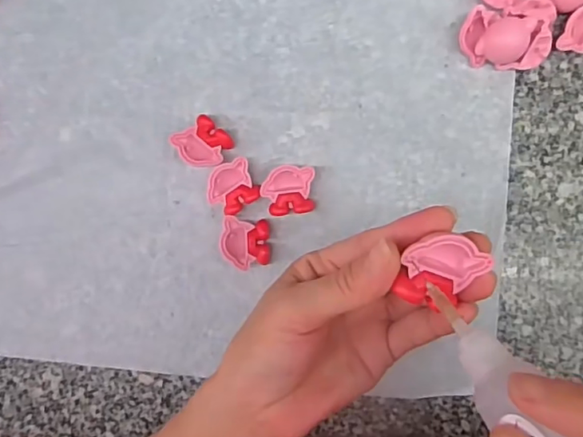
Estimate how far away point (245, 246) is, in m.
0.357
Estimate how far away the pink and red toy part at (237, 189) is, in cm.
36.6
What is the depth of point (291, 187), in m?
0.355
